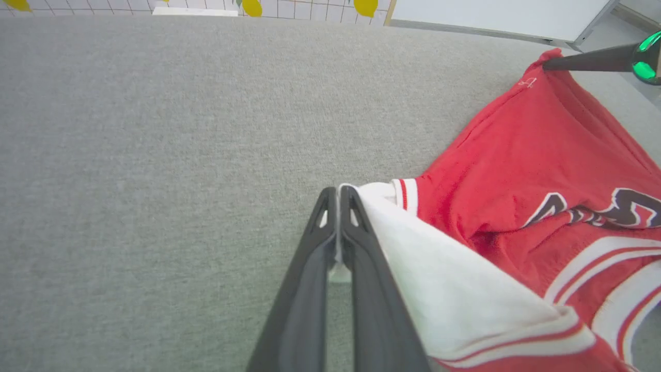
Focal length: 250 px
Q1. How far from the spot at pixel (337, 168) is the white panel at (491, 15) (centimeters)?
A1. 128.4

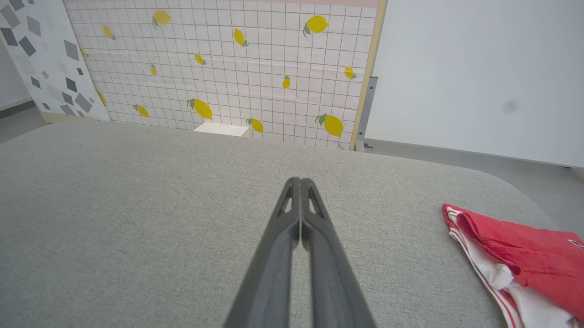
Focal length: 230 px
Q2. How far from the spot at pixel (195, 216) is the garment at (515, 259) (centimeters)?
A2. 35.4

